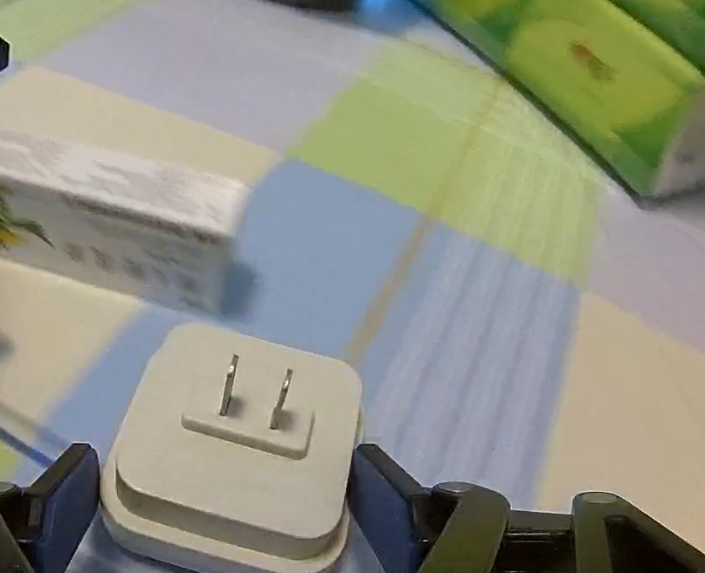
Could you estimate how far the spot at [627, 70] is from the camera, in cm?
32.6 centimetres

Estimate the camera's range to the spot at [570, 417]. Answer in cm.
22.7 centimetres

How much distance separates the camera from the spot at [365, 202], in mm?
278 millimetres

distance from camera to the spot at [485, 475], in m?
0.200 metres

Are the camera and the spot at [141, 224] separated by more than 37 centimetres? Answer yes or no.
No

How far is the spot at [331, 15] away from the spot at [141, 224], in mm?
284 millimetres

